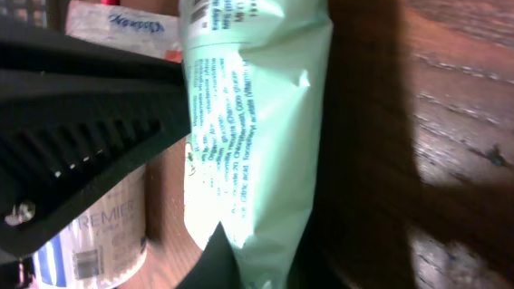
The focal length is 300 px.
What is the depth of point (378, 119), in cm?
7.0
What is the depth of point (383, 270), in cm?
7.2
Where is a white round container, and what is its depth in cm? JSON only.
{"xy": [92, 257], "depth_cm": 19.1}
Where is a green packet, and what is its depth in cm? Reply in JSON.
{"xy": [257, 26], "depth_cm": 5.7}
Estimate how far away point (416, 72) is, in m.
0.062
